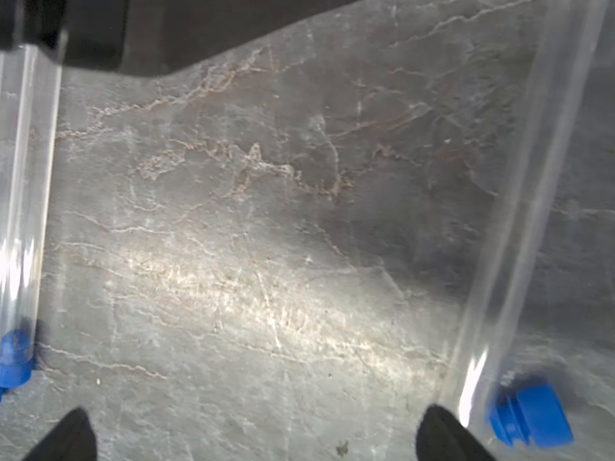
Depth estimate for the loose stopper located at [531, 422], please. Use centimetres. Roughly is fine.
It's roughly 16 cm from the lens.
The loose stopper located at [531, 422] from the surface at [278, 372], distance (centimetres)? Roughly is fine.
Somewhere around 8 cm.
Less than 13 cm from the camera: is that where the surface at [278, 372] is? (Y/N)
N
